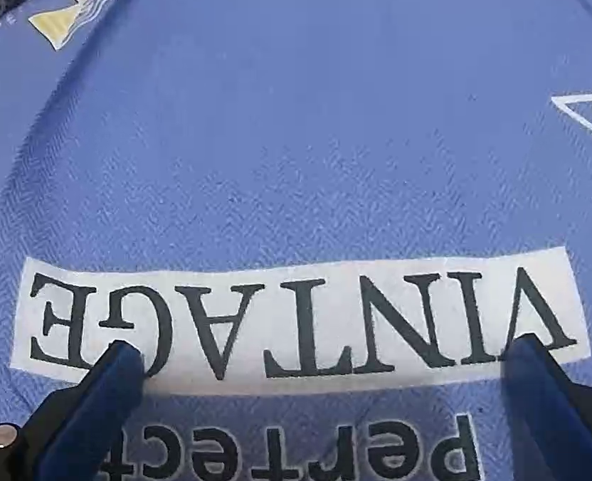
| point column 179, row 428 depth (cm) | 10.6 |
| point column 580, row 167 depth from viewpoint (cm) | 12.9 |
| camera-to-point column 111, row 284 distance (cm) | 12.6 |
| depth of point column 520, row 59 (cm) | 15.7 |
